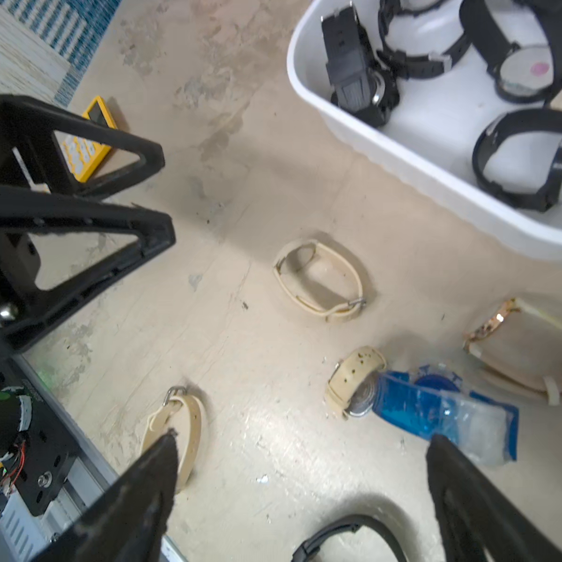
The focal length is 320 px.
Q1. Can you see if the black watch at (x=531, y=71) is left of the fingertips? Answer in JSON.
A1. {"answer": false}

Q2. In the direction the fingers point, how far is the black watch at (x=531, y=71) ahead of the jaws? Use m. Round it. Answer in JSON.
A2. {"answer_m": 0.20}

